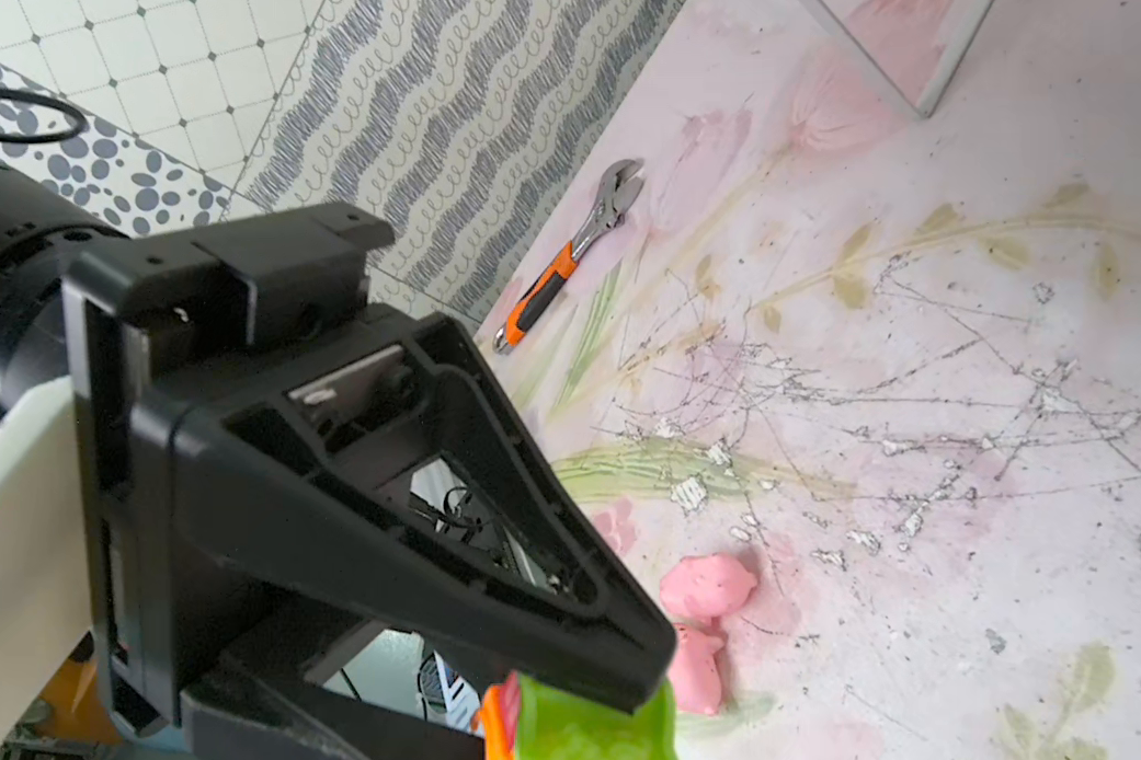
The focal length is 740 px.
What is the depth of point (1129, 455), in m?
0.284
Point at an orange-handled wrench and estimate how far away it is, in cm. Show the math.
Position in the image: (562, 267)
Edges: (512, 347), (638, 160)
Size in the image = sqrt((638 - 512)^2 + (347 - 160)^2) = 225 px
True size: about 18.8 cm
Distance from the camera = focal length * true size / size in the image = 740 * 18.8 / 225 = 61.8 cm
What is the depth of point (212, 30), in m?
0.594
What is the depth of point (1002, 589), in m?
0.305
